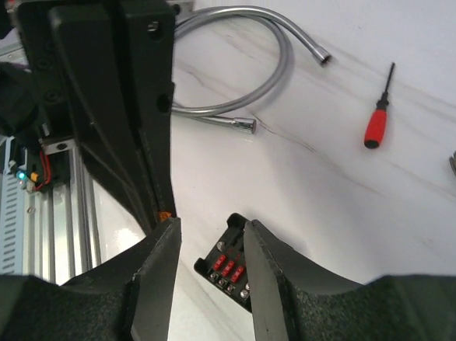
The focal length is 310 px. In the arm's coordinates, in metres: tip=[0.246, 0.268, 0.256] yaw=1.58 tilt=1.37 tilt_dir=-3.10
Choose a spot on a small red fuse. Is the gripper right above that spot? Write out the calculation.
Small red fuse: at (229, 266)
Going straight down, the gripper lands at: (246, 299)
Offset right in the image ≈ -0.015 m
Offset up in the image ≈ 0.031 m
Image right, in the arm's axes = (cos(yaw), sin(yaw)) = (cos(1.58), sin(1.58)) = (-0.009, 1.000)
Image up, in the arm's axes = (-sin(yaw), cos(yaw)) = (-1.000, -0.009)
Move = offset right · image right + offset up · image up = -0.015 · (-0.009, 1.000) + 0.031 · (-1.000, -0.009) = (-0.031, -0.015) m
Target = tip + move = (0.246, 0.268) + (-0.031, -0.015) = (0.215, 0.253) m
Length of the move = √((-0.031)² + (-0.015)²) = 0.034 m
Lined up (within 0.02 m)? 0.034 ≥ 0.02, so no
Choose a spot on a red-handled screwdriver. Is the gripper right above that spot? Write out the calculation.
Red-handled screwdriver: at (375, 131)
Going straight down, the gripper lands at: (246, 299)
Offset right in the image ≈ 0.183 m
Offset up in the image ≈ 0.201 m
Image right, in the arm's axes = (cos(yaw), sin(yaw)) = (cos(1.58), sin(1.58)) = (-0.009, 1.000)
Image up, in the arm's axes = (-sin(yaw), cos(yaw)) = (-1.000, -0.009)
Move = offset right · image right + offset up · image up = 0.183 · (-0.009, 1.000) + 0.201 · (-1.000, -0.009) = (-0.203, 0.181) m
Target = tip + move = (0.246, 0.268) + (-0.203, 0.181) = (0.043, 0.449) m
Length of the move = √((-0.203)² + 0.181²) = 0.272 m
Lined up (within 0.02 m)? 0.272 ≥ 0.02, so no
